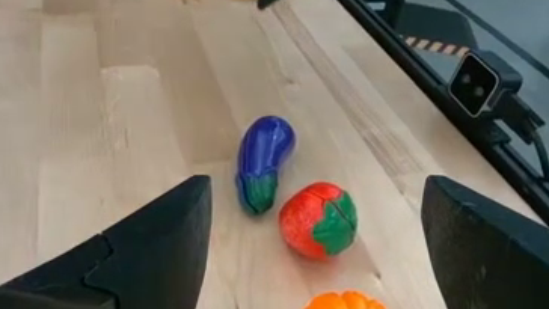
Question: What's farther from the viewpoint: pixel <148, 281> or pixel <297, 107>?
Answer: pixel <297, 107>

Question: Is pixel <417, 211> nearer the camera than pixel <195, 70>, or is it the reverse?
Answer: pixel <417, 211>

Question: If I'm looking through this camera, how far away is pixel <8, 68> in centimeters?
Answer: 39.2 centimeters

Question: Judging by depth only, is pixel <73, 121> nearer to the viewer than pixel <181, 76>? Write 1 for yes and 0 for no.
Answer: 1

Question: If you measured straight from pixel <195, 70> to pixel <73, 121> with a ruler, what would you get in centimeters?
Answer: 11.7 centimeters

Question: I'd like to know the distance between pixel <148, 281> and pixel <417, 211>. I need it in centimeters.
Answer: 29.2 centimeters

